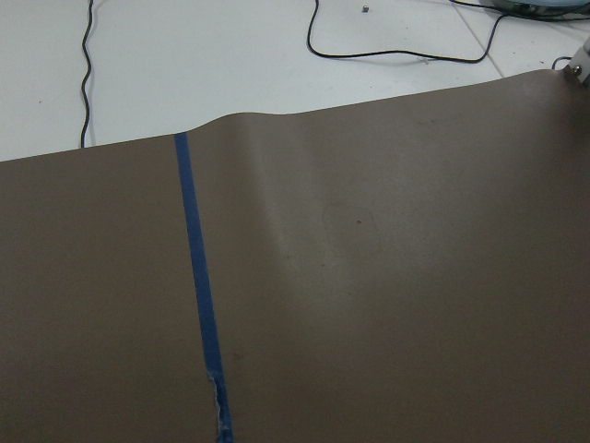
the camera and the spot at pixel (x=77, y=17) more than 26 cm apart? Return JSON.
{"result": true}

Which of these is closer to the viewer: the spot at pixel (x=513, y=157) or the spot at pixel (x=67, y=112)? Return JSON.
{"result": "spot at pixel (x=513, y=157)"}

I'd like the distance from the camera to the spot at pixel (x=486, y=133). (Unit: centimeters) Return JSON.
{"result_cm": 37.5}

